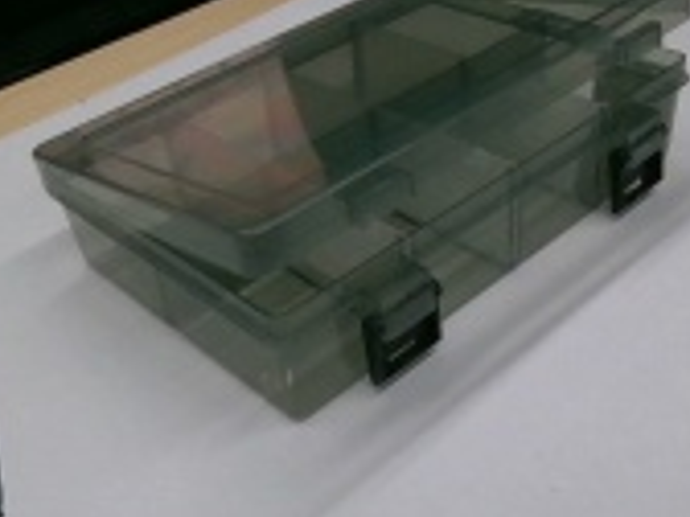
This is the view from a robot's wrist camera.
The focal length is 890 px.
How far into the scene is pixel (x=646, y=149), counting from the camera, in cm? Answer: Depth: 31.2 centimetres.
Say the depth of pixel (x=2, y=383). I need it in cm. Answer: Close to 28.6 centimetres.
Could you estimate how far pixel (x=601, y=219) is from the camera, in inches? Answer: 12.7 inches from the camera.
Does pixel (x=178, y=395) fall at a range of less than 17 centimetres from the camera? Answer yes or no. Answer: no
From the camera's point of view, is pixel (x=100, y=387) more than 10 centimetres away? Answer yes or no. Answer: yes
